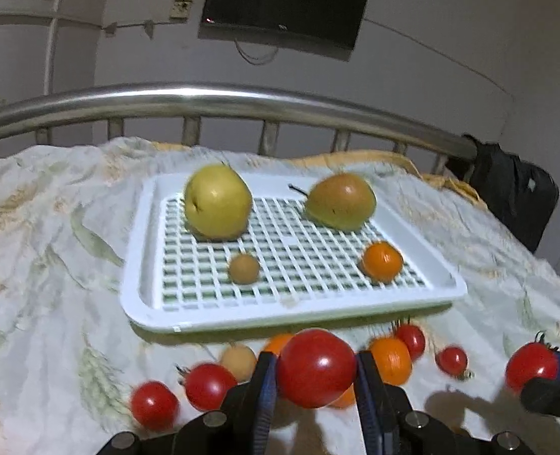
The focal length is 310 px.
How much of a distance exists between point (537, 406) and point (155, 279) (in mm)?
276

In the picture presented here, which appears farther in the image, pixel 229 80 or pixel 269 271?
pixel 229 80

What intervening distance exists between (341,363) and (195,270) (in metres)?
0.189

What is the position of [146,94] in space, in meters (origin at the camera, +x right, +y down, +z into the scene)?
(-0.218, -0.221, 0.439)

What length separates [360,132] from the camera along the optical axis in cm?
57.8

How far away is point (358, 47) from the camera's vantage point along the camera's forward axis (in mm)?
1425

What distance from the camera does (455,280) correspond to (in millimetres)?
284

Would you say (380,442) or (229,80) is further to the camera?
(229,80)

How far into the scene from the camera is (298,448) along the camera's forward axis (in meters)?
0.146

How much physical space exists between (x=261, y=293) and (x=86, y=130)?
1500mm

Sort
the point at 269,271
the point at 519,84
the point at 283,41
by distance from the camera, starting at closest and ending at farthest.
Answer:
1. the point at 269,271
2. the point at 283,41
3. the point at 519,84

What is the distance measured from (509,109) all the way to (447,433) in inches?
102.19

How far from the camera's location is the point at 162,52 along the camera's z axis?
124.2cm

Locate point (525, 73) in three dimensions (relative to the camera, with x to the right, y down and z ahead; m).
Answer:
(1.776, -1.299, 1.605)

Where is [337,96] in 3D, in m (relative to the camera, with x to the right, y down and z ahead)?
(0.290, -0.718, 1.560)

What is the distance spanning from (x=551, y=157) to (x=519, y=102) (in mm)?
505

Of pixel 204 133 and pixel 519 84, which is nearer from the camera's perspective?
pixel 204 133

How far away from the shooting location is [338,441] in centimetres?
15.3

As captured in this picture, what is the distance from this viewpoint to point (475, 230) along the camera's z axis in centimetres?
48.1

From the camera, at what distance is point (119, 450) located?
0.057 m

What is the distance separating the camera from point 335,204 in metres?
0.345

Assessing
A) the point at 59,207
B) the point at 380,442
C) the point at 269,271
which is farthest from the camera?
the point at 59,207

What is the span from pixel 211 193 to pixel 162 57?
136.7 cm
